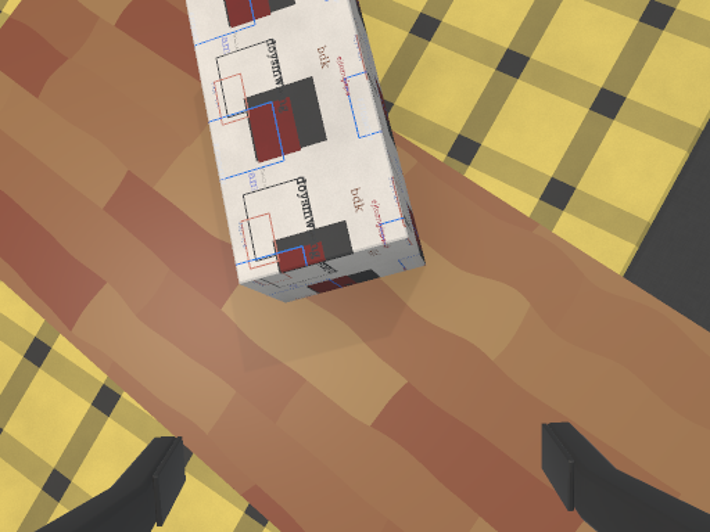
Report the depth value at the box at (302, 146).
30.2 centimeters
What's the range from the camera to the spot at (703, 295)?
87.9 centimeters
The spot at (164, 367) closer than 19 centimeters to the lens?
nope
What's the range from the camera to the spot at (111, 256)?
38.8 centimeters
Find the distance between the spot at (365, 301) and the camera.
35.1 centimeters
